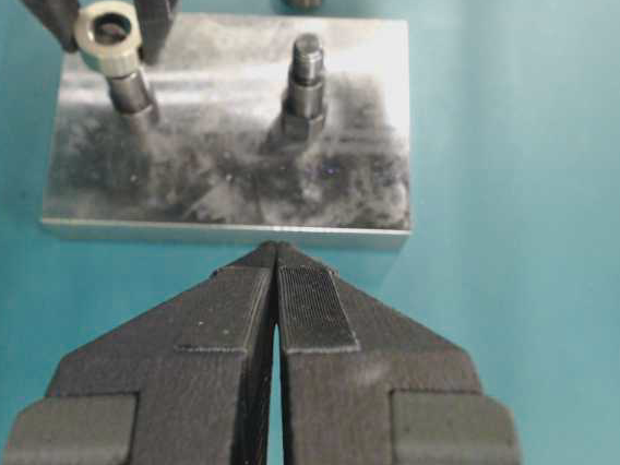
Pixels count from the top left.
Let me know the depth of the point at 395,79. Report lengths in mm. approximately 300 mm
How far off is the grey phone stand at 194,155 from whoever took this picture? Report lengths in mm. not visible
